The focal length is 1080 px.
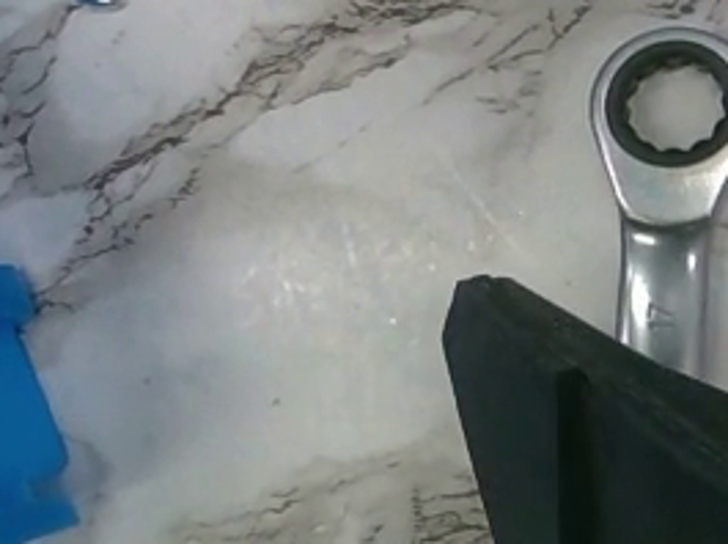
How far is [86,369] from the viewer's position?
0.291m

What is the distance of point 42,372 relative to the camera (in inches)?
11.63

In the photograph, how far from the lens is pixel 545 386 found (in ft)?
0.388

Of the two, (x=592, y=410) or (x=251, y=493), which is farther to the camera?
(x=251, y=493)

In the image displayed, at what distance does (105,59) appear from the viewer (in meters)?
0.289

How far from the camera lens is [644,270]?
0.235 m

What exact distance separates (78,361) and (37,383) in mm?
13

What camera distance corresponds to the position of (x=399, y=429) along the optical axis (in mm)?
261

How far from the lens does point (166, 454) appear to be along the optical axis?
11.12 inches

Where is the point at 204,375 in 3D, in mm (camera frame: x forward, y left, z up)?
(278, 41, -26)

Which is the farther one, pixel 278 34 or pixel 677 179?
pixel 278 34

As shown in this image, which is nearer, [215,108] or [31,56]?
[215,108]

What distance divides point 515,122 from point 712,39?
0.148ft

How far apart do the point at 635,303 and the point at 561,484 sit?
12.7 cm

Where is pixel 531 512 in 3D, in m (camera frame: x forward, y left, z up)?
(0.125, -0.018, -0.026)

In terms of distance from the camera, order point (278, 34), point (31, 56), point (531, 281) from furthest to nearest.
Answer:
1. point (31, 56)
2. point (278, 34)
3. point (531, 281)

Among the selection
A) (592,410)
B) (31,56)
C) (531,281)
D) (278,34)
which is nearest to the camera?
(592,410)

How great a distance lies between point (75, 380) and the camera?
0.292 metres

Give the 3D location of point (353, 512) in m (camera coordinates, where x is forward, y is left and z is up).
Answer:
(0.265, 0.004, -0.056)

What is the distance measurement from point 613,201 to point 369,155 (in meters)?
0.057

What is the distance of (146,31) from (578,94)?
115mm

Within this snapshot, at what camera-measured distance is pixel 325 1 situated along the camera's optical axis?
0.267m

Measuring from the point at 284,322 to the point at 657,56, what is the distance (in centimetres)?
10.6
